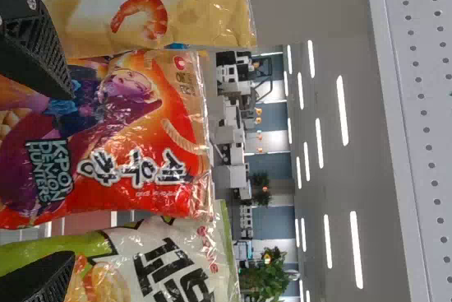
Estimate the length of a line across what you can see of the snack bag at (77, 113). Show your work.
Real size ≈ 12.7 cm
Endpoints: (71, 60), (88, 210)
Apparent size = √((88 - 71)² + (210 - 60)²) = 151 px
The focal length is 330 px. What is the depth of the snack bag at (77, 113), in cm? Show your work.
Distance from the camera = focal length × real size / apparent size = 330 × 12.7 / 151 = 27.8 cm
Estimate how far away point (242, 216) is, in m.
8.524
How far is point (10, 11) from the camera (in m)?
0.105
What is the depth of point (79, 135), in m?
0.249
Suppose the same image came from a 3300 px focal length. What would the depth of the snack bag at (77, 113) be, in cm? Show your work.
Distance from the camera = focal length × real size / apparent size = 3300 × 12.7 / 151 = 277.5 cm
